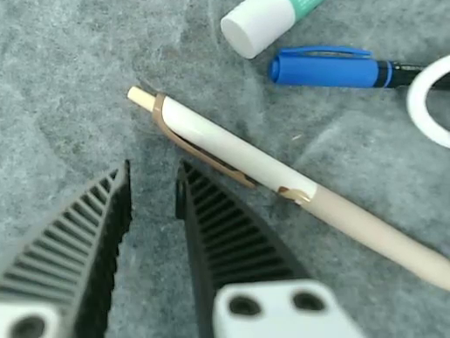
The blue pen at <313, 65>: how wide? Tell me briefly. Maybe 1.8 centimetres.
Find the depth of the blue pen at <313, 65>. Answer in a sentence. The depth is 16.0 centimetres.
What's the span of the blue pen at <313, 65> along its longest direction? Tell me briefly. 6.0 centimetres, roughly.
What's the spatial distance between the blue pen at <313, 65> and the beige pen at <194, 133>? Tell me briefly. Around 5.6 centimetres.
